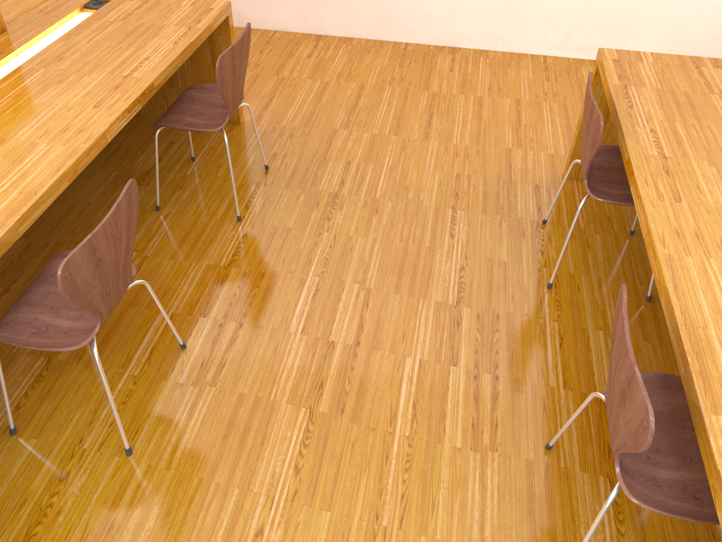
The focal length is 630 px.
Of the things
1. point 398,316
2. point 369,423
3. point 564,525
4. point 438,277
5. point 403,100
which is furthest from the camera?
point 403,100

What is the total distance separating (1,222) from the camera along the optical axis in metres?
1.60

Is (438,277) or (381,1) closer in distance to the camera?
(438,277)

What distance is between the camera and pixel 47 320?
1.67 m

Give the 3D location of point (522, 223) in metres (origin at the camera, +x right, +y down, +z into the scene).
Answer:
(0.69, -0.20, 2.66)

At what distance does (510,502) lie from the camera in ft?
5.62

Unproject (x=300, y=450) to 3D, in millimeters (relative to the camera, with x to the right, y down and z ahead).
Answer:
(-177, 521, 1814)

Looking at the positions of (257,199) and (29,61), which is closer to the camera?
(29,61)

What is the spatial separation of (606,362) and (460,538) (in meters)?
0.83

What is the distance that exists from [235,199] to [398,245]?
697 millimetres

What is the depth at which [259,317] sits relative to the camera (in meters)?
2.21

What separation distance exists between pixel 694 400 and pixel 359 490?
890 mm

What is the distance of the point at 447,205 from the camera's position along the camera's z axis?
275 cm

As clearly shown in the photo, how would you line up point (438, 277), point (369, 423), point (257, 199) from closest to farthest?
point (369, 423) → point (438, 277) → point (257, 199)

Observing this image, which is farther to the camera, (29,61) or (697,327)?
(29,61)

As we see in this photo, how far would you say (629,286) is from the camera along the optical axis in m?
2.38

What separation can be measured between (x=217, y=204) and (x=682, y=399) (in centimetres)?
194

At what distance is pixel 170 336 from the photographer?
2130 mm

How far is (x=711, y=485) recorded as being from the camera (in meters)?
1.14

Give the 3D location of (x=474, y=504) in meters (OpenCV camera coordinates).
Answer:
(0.31, 0.64, 1.70)

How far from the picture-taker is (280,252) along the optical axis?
2478 millimetres

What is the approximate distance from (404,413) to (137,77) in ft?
4.93

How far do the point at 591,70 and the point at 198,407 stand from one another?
3.19m
